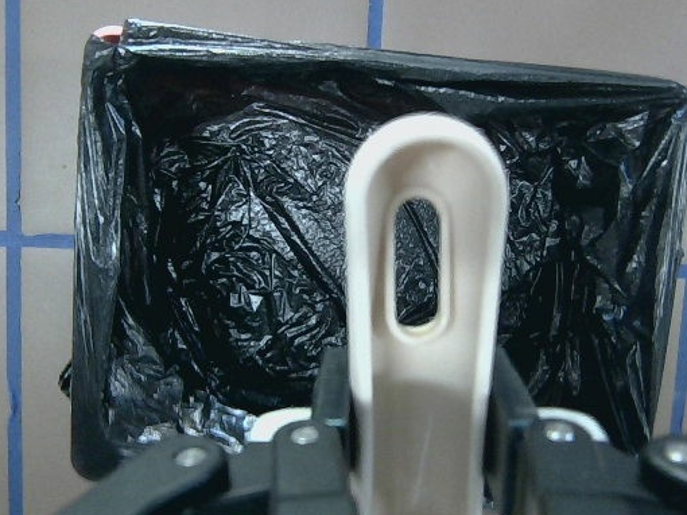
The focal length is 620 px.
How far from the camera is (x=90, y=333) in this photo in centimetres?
35.5

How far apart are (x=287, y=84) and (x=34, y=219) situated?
0.21 meters

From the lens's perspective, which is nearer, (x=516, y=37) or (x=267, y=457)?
(x=267, y=457)

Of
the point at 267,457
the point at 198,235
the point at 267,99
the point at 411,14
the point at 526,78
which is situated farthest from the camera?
the point at 411,14

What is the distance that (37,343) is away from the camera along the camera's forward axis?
0.43 meters

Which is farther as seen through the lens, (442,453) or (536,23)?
(536,23)

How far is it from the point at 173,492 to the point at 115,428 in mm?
300

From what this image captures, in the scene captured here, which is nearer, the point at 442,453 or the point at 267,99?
the point at 442,453

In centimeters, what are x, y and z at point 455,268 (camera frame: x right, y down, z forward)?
(2.6, 0.3, 14.1)

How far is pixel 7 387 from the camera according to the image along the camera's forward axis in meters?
0.44

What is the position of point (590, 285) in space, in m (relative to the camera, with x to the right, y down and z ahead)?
(0.144, 0.016, 0.359)

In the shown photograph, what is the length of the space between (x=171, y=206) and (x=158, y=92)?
0.227 feet

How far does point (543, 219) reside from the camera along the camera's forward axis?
37.0 cm

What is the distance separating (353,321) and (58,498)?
1.296 feet

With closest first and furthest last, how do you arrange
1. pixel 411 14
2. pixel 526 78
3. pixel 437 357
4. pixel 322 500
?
pixel 322 500 < pixel 437 357 < pixel 526 78 < pixel 411 14

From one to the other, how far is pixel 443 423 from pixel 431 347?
0.02m

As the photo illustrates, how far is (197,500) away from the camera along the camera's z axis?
3.88 inches

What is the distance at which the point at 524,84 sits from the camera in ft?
1.07

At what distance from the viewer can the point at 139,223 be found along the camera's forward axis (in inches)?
14.18

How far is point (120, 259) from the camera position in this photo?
0.36 m

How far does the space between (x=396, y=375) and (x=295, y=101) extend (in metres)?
0.24

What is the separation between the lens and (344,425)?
4.70 inches

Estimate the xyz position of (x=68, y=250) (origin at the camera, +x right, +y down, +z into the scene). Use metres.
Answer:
(-0.187, -0.005, 0.431)
